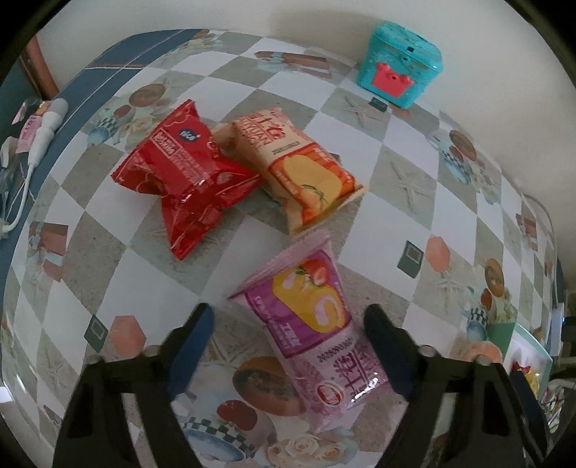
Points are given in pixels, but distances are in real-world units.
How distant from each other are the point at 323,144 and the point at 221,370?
17.9 cm

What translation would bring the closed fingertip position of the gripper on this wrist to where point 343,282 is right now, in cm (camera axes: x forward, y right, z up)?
(0.7, 3.6, 1.2)

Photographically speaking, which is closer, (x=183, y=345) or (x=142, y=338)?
(x=183, y=345)

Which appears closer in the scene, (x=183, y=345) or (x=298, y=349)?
(x=183, y=345)

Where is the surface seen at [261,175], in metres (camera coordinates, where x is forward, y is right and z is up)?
(0.121, -0.015, 0.041)

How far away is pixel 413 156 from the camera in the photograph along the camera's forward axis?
0.573 ft

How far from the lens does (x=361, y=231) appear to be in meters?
0.147

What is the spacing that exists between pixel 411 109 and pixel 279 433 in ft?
1.118

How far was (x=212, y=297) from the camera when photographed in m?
0.125

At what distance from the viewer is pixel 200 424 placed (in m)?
0.102

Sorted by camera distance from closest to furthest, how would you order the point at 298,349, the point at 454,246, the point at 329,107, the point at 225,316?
the point at 298,349 < the point at 225,316 < the point at 454,246 < the point at 329,107

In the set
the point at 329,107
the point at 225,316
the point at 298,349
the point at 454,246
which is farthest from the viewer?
the point at 329,107

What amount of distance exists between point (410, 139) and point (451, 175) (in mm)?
59

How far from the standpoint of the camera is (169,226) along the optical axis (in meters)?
0.114

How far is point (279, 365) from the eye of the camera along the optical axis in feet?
0.394

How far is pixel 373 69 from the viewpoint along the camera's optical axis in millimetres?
163

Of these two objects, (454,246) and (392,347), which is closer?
(392,347)

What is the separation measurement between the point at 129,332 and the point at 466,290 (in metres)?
0.268

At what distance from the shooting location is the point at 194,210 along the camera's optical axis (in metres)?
0.111

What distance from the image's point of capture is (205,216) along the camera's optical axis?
0.118 m

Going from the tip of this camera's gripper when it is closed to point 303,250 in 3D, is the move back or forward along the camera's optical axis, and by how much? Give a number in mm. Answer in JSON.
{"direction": "back", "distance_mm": 21}

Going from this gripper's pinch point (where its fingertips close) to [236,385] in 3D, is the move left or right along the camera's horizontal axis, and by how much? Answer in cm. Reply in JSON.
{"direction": "left", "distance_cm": 3.1}

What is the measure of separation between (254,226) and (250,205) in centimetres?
1.5

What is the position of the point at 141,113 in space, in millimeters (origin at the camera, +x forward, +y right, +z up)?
(154, -144, 132)

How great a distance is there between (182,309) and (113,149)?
0.160m

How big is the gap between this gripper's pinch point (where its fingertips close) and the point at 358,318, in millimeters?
48

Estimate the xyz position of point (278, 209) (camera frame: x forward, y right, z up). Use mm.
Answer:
(144, -6, 25)
